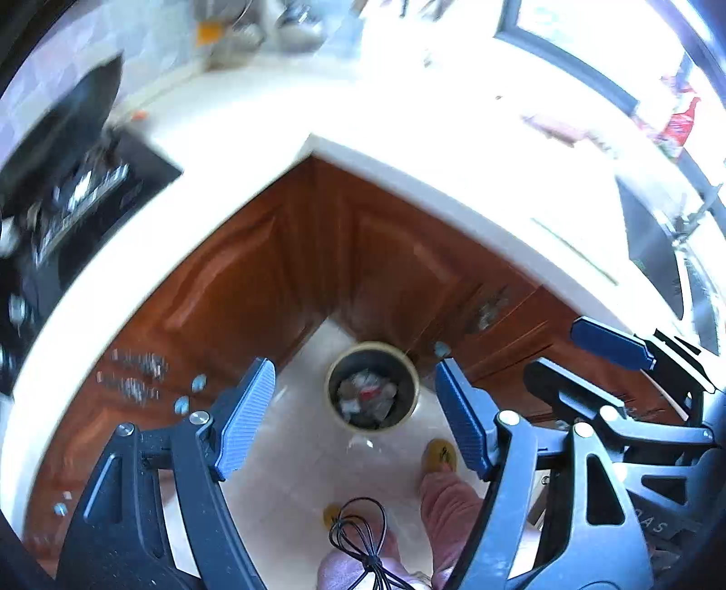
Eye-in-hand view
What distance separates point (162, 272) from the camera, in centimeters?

~26.7cm

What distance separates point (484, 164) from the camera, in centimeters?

~31.3cm

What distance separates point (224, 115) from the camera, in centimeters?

~37.2cm

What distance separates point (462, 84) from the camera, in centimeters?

~46.7cm

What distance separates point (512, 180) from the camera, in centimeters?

~30.0cm

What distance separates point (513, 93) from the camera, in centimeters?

~40.7cm

